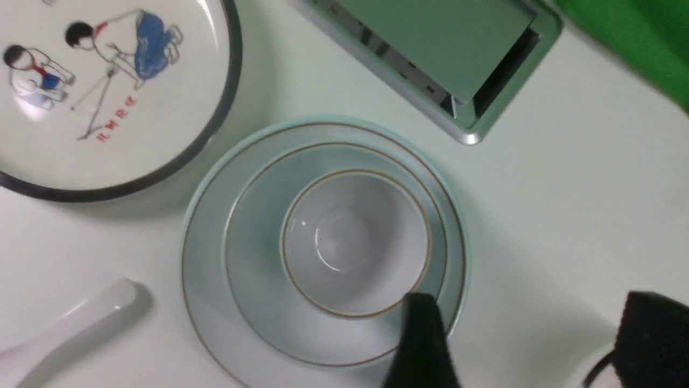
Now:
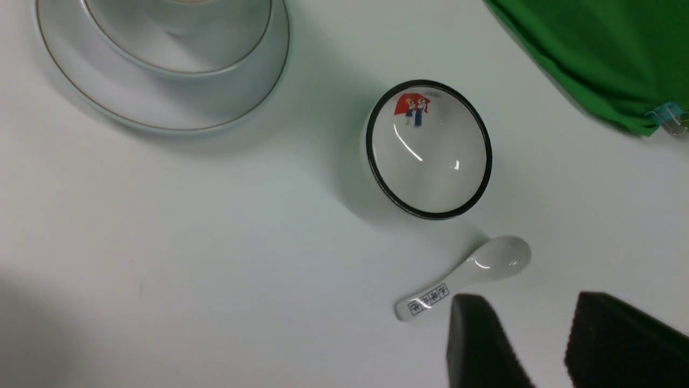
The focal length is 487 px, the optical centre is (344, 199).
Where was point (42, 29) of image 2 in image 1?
[186, 292]
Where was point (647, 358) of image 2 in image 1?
on the gripper
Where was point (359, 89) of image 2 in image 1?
[559, 308]
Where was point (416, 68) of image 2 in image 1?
[639, 267]
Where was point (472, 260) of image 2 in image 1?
out of view
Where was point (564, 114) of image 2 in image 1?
out of view
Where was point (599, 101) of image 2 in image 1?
out of view
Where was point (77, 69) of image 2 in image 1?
[222, 334]
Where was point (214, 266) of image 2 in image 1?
out of view
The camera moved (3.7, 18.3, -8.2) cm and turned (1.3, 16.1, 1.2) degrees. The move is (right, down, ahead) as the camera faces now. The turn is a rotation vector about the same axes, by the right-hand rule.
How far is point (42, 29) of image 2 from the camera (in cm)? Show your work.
In image 1: (186, 292)
Lens distortion: small
Corrected for the turn = (186, 292) rotated by (-1.3, -16.1, -1.2) degrees = (16, 324)
Parallax in y = 324 - 29 = 295 px
Pixels from centre = 324 - 199 = 125 px
Depth = (focal length · move down - pixels from centre · move ahead) / parallax = (487 · 18.3 - 125 · (-8.2)) / 295 = (8912.1 - (-1025)) / 295 = 9937.1 / 295 = 33.7 cm
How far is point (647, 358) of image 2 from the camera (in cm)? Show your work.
In image 1: it moves with the camera, so can't triangulate
Depth ≈ 9.6 cm
